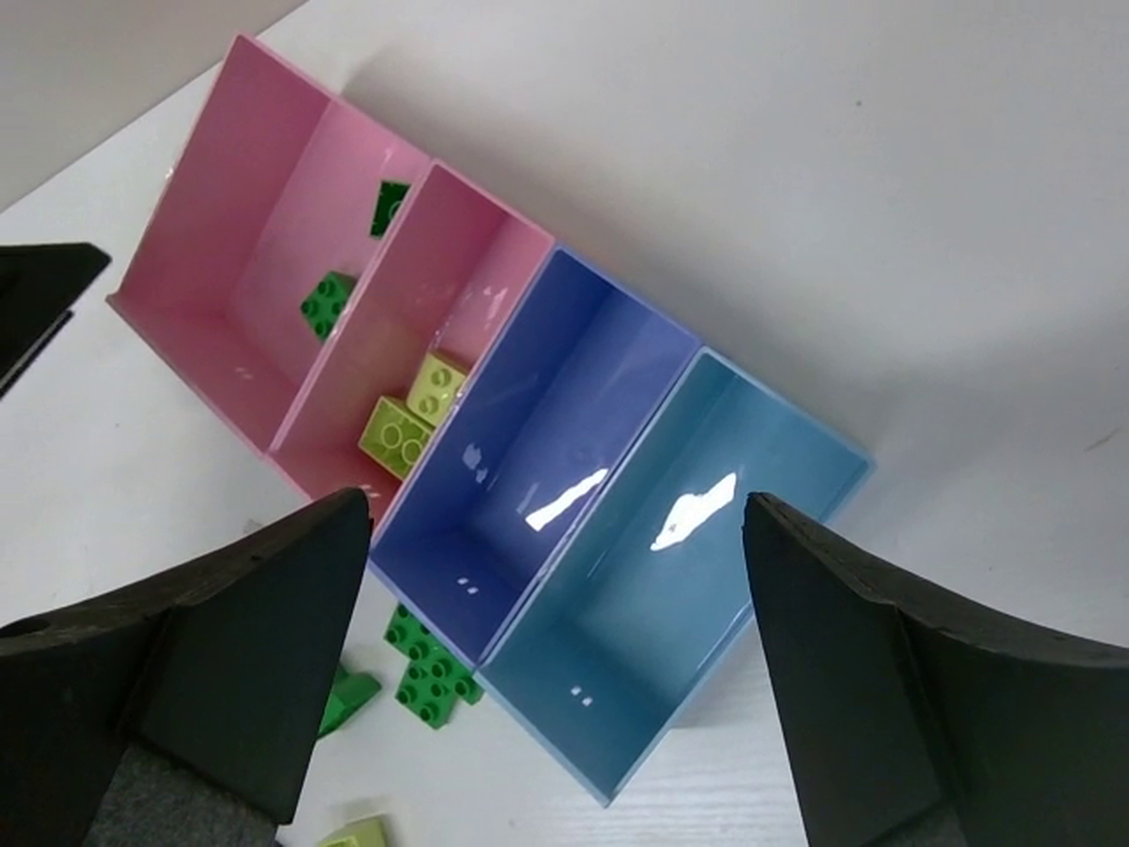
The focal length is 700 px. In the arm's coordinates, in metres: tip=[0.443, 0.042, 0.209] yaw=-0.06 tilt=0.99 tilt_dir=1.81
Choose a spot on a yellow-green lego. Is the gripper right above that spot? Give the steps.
Yellow-green lego: pixel (436, 383)
Spot straight below the gripper: (738, 482)
Offset right in the image ≈ -0.150 m
Offset up in the image ≈ 0.050 m
Image right, in the arm's axes = (cos(yaw), sin(yaw)) = (cos(-0.06), sin(-0.06)) = (0.998, -0.060)
Image up, in the arm's axes = (-sin(yaw), cos(yaw)) = (0.060, 0.998)
Move = offset right × image right + offset up × image up = -0.150 × (0.998, -0.060) + 0.050 × (0.060, 0.998) = (-0.147, 0.059) m
Goal = tip + move = (0.443, 0.042) + (-0.147, 0.059) = (0.296, 0.101) m
Length of the move = √((-0.147)² + 0.059²) = 0.158 m
Lined up (within 0.02 m)? 0.158 ≥ 0.02, so no
